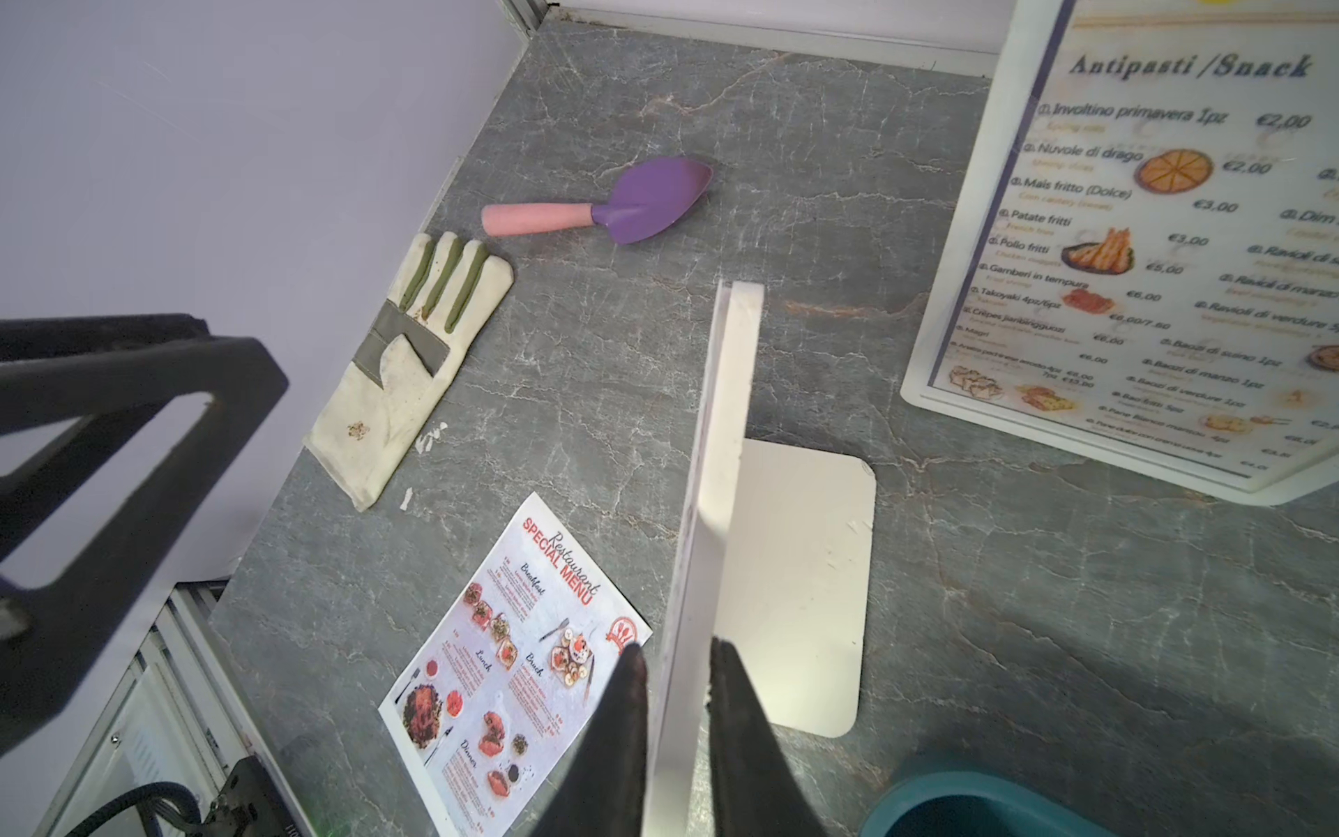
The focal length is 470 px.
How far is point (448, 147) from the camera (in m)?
0.537
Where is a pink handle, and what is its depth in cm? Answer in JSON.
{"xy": [509, 219], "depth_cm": 41.8}
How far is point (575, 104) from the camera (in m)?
0.471
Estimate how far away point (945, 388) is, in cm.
26.5
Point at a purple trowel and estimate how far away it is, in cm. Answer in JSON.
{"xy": [657, 187], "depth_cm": 39.2}
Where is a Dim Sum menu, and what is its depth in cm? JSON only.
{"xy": [1146, 321], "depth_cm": 18.2}
